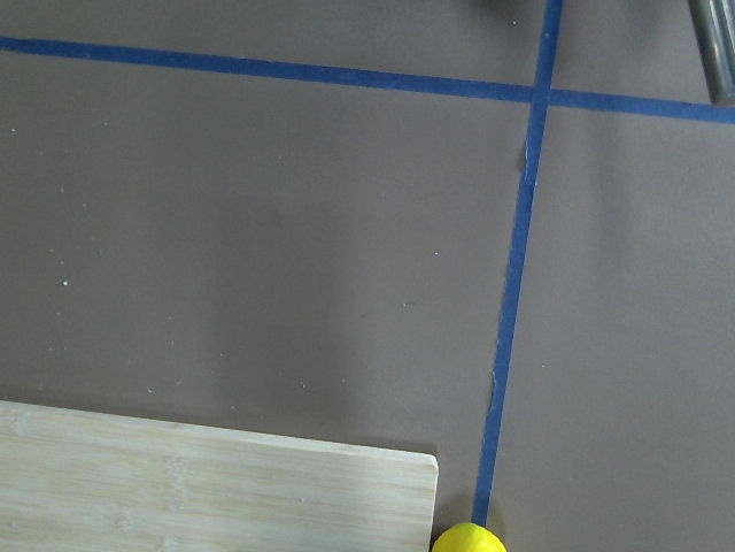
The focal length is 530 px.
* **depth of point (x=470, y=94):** 33.2 cm
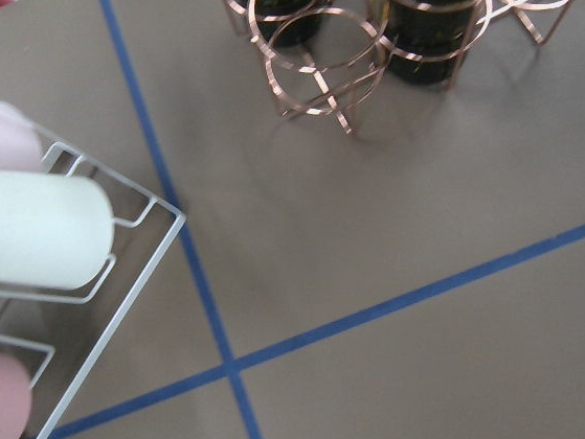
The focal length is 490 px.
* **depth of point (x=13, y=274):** 27.4 cm
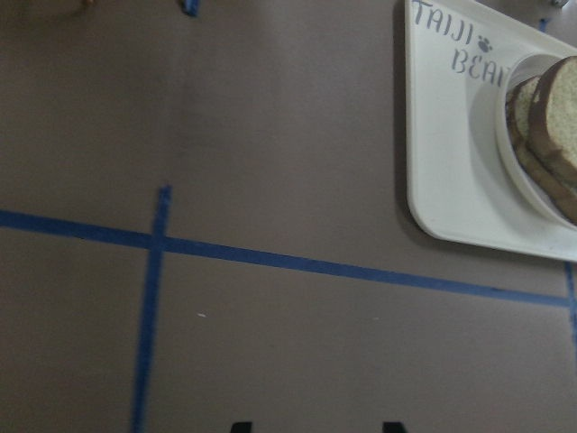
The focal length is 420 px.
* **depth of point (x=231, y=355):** 27.8 cm
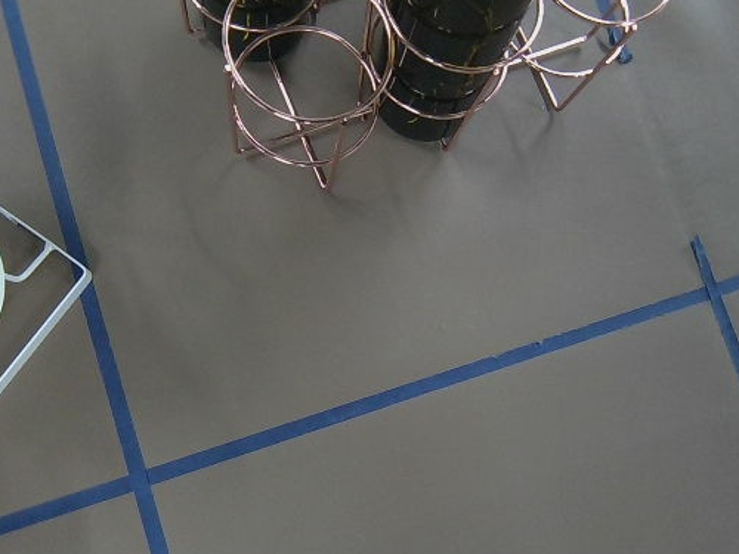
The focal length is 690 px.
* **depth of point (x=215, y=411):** 41.7 cm
